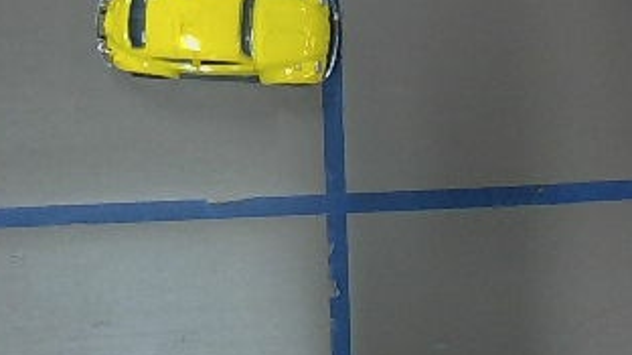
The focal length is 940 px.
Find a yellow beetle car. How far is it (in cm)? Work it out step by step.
Position in the image: (161, 25)
Opposite edges: (99, 23), (337, 36)
Apparent span = sqrt((337 - 99)**2 + (36 - 23)**2) = 238 px
Actual span ~ 11.2 cm
Distance from the camera = focal length * actual span / apparent span = 940 * 11.2 / 238 = 44.2 cm
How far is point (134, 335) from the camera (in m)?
0.469
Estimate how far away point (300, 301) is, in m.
0.469
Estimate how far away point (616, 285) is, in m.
0.471
